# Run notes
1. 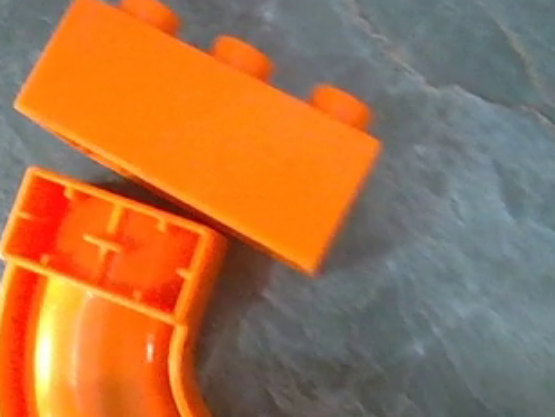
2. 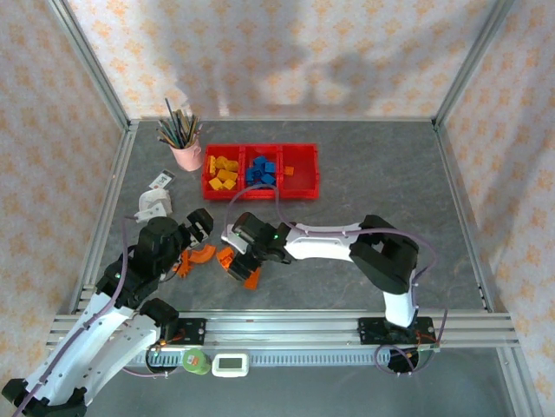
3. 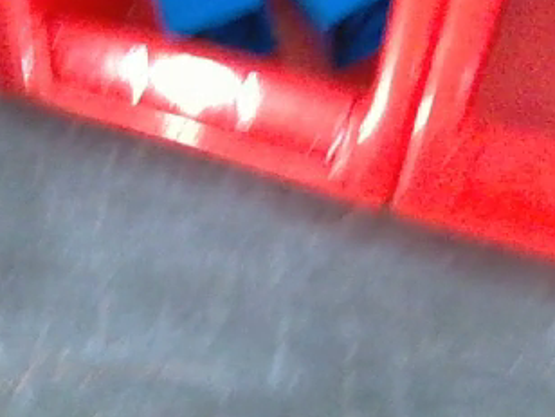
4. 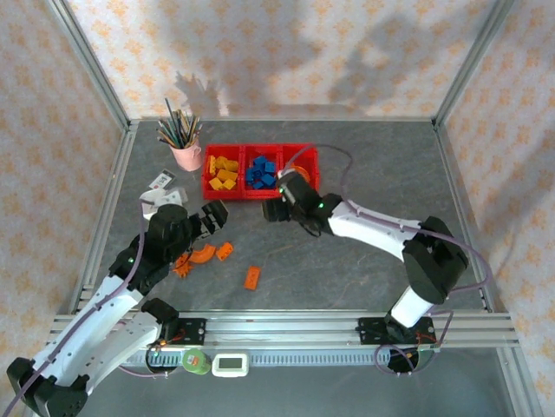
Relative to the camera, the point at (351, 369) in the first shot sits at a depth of 5 in.
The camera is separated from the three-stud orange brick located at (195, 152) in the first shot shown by 4 in.
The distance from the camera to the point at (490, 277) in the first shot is 5 in.
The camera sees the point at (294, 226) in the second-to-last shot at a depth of 9 in.
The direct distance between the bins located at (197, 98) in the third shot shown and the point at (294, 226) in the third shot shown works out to 2 in.
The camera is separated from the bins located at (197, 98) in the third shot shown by 8 in.
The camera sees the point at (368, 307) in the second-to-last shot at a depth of 8 in.
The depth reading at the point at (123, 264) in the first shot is 4 in.
